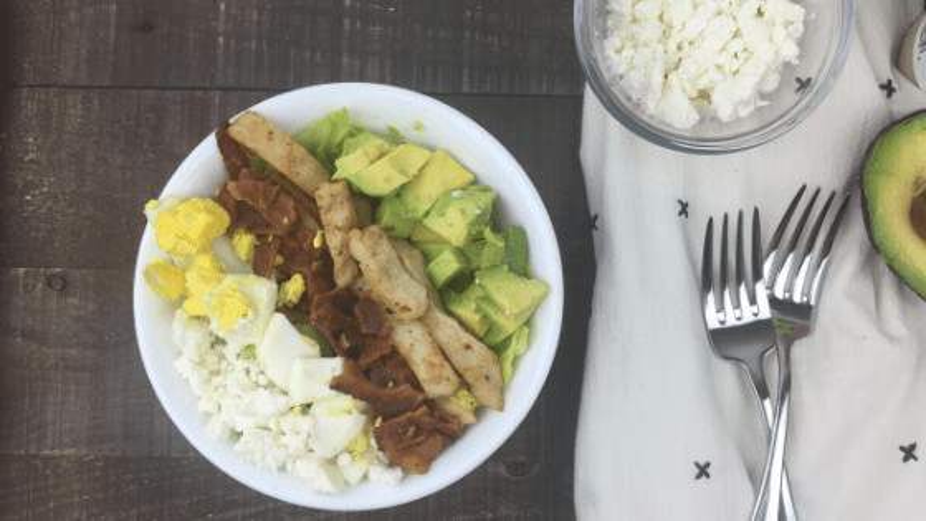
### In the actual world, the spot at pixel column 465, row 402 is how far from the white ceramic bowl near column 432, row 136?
~10.4cm.

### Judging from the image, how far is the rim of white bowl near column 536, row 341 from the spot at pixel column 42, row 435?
~23.1cm.

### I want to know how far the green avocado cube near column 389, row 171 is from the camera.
~47.3cm.

